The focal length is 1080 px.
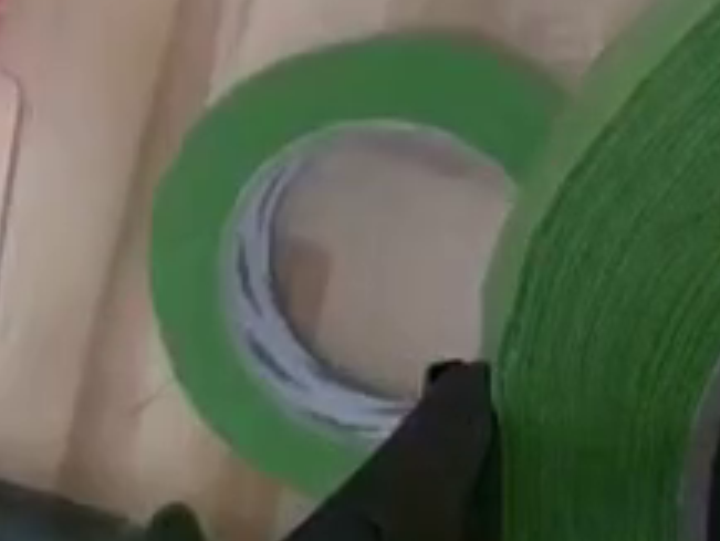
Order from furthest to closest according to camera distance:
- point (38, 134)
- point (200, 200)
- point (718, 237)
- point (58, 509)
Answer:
point (58, 509), point (38, 134), point (200, 200), point (718, 237)

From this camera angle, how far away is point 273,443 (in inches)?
11.07

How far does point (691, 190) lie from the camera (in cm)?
8.4

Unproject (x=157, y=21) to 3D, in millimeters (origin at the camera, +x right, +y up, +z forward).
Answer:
(-52, 65, 288)

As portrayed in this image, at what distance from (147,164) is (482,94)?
0.340ft

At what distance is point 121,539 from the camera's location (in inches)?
12.96

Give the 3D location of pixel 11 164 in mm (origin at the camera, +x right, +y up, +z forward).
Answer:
(-95, 30, 313)

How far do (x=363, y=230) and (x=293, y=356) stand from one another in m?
0.039

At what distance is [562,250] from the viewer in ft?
0.287

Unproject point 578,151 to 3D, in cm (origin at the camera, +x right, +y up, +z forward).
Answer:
(1.8, 1.0, 8.6)

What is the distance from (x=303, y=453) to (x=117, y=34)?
0.393 feet

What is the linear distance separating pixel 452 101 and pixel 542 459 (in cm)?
16.0

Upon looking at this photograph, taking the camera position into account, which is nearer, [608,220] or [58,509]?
[608,220]

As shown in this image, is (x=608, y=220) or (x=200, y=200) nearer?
(x=608, y=220)

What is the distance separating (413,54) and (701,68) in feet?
0.554

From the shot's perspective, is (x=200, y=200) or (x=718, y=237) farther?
(x=200, y=200)

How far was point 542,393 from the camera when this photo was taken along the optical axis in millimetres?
92

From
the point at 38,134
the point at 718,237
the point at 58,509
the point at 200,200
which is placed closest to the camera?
the point at 718,237

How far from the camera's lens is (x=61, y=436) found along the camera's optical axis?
1.097ft

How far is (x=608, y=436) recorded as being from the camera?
0.092 metres

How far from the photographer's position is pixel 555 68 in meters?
0.260

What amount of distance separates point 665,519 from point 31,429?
27.3 centimetres

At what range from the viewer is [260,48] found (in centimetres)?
28.1
